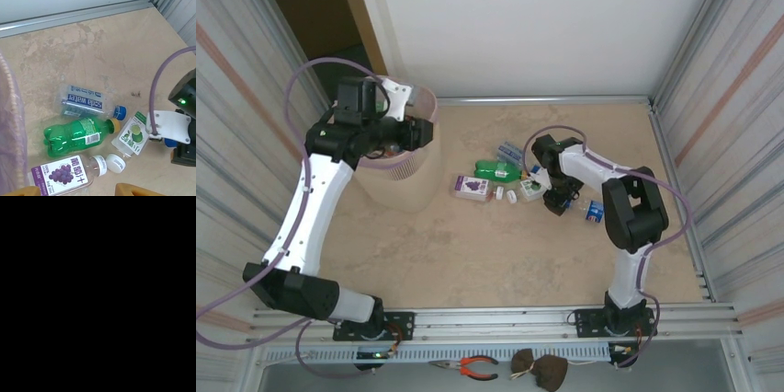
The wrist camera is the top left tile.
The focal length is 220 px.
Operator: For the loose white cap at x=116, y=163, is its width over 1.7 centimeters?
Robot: Yes
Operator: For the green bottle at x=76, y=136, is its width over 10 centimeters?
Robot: No
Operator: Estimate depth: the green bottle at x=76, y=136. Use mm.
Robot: 409 millimeters, roughly.
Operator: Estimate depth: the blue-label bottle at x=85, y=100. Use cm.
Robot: Its depth is about 44.9 centimeters.
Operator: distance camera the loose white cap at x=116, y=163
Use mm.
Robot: Maybe 424 millimeters.
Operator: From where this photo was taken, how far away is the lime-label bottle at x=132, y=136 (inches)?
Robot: It's roughly 18.2 inches from the lens.
